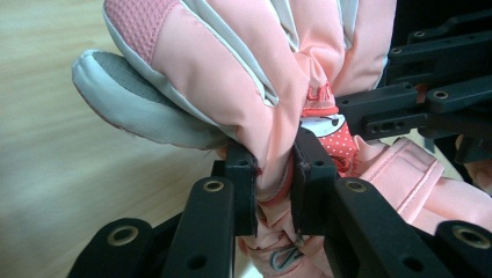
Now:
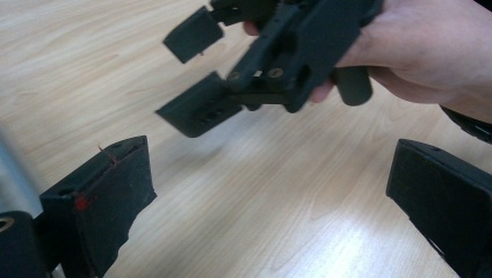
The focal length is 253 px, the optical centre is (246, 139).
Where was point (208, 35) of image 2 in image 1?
moved
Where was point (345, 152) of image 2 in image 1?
hidden
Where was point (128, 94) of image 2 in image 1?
hidden
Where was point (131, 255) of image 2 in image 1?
out of view
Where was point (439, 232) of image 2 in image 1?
on the gripper
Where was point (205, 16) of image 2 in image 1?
moved
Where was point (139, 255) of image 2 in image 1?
out of view
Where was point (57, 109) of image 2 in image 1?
out of view
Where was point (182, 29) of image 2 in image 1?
moved
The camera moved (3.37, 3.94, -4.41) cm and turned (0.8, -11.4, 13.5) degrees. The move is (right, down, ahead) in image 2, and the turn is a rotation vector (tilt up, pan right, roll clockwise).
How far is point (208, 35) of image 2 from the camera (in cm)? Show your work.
In image 1: it moved, so can't triangulate
Estimated depth ≈ 18.6 cm
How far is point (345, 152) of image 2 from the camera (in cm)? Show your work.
In image 1: hidden, so can't triangulate
Estimated depth ≈ 27.8 cm
